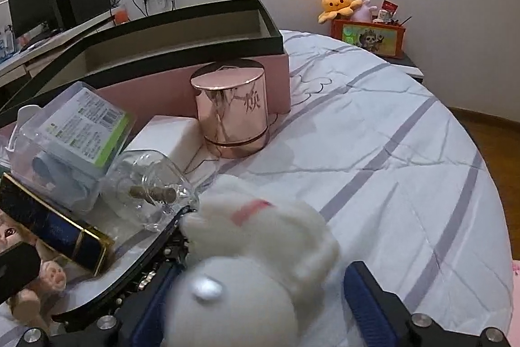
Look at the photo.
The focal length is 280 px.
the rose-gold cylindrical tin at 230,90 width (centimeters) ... 4.2
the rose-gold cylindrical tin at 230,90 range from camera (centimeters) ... 14.5
